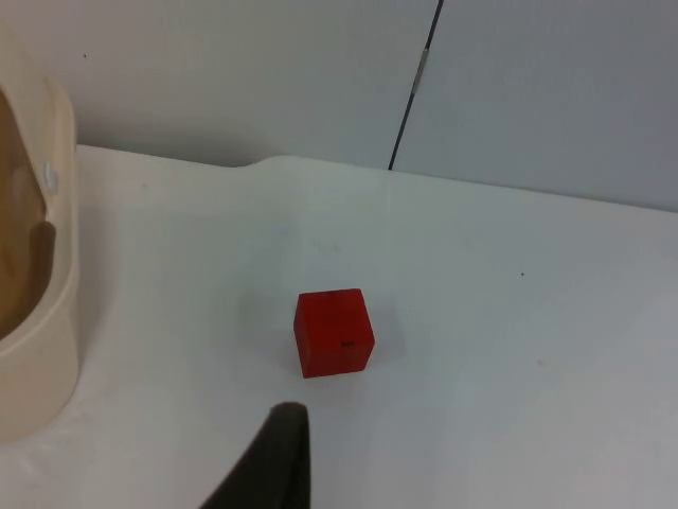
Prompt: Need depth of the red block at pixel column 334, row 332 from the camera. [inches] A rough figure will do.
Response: About 19 inches

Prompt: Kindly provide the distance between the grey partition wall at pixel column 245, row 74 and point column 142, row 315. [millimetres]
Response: About 228 millimetres

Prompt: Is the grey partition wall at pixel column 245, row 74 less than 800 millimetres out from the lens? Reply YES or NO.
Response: YES

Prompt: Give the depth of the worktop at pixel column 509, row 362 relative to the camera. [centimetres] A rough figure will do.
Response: About 54 centimetres

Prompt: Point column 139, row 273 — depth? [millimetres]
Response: About 544 millimetres

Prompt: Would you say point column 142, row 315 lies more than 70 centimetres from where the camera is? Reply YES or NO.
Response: NO

